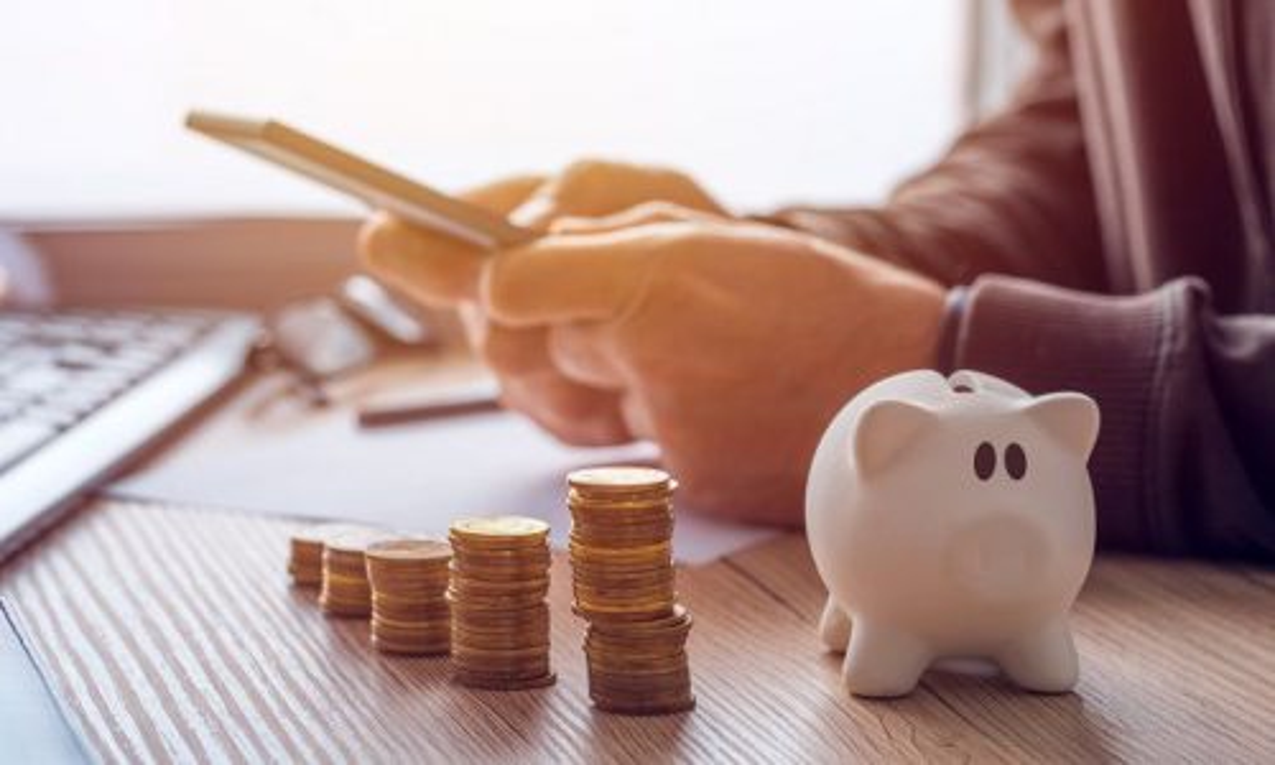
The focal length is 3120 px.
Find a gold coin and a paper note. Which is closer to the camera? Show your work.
Gold coin: pixel (501, 531), depth ≈ 80.5 cm
Paper note: pixel (393, 470), depth ≈ 113.3 cm
Comparison: 80.5 < 113.3
Answer: gold coin
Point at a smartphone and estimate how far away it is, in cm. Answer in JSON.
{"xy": [363, 179], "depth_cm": 95.2}
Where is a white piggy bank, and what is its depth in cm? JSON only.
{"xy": [952, 529], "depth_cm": 78.4}
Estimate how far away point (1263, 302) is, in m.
1.14
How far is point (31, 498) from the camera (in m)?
0.98
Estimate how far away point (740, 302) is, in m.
1.00
